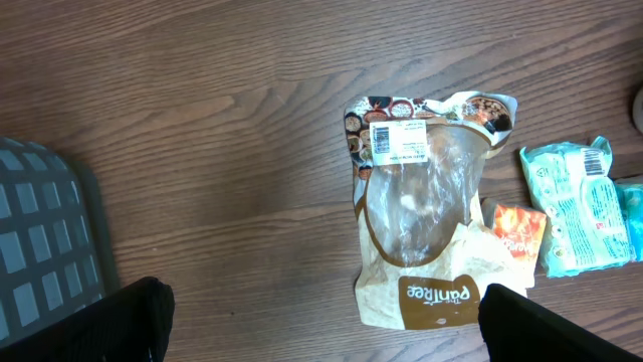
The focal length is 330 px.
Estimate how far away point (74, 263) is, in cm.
26.3
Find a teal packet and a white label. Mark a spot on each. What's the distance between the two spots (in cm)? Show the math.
Teal packet: pixel (586, 245), depth ≈ 29.0 cm
White label: pixel (398, 136), depth ≈ 28.6 cm
Difference in the image plane ≈ 19.6 cm
Depth difference = 29.0 − 28.6 = 0.4 cm
Distance = √(difference in the image plane² + depth difference²) = √(19.6² + 0.4²) = 19.6 cm
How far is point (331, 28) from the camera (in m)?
0.313
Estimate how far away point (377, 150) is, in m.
0.293
